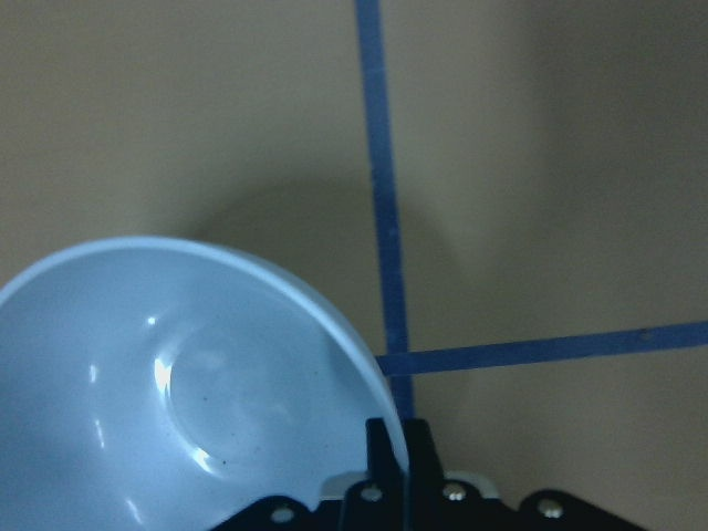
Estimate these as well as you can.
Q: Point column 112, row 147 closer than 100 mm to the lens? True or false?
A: False.
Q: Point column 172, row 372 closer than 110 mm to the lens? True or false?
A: False.
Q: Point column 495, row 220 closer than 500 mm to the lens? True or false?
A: True.
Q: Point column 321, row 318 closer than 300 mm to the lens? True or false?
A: True.
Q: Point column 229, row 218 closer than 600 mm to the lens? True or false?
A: True.
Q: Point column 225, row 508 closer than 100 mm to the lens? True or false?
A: False.
